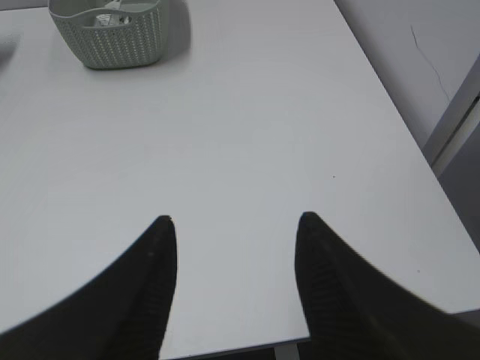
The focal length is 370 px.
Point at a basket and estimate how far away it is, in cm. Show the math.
Location: (112, 34)
Opposite edges: (61, 35), (166, 35)
Apparent span = 166 − 61 = 105 px
Physical span ≈ 13.4 cm
Depth = focal length × physical span / apparent span = 370 × 13.4 / 105 = 47.2 cm
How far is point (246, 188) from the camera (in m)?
0.40
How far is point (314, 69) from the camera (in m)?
0.53
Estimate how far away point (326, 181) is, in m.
0.41
